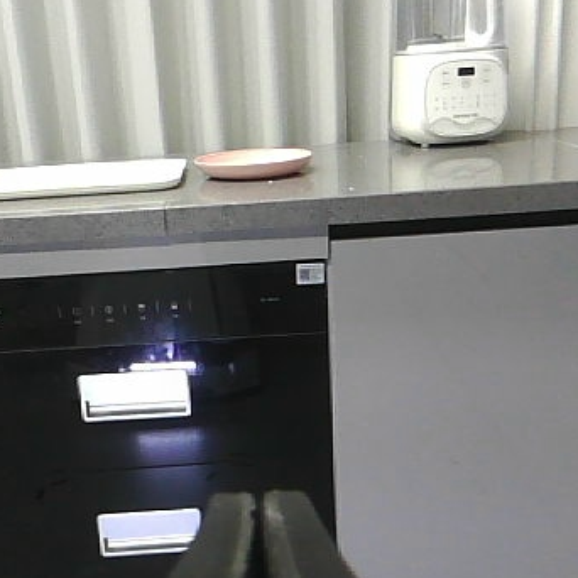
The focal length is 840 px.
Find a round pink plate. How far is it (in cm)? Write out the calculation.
Position in the image: (210, 164)
Opposite edges: (198, 166), (308, 161)
Size in pixels = sqrt((308 - 198)^2 + (166 - 161)^2) = 110 px
Physical size ≈ 17.4 cm
Depth = focal length * physical size / size in pixels = 840 * 17.4 / 110 = 132.9 cm
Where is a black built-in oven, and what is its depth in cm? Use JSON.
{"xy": [109, 401], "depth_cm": 126.6}
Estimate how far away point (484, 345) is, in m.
1.222
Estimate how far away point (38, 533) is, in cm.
134.2
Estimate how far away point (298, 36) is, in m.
1.699
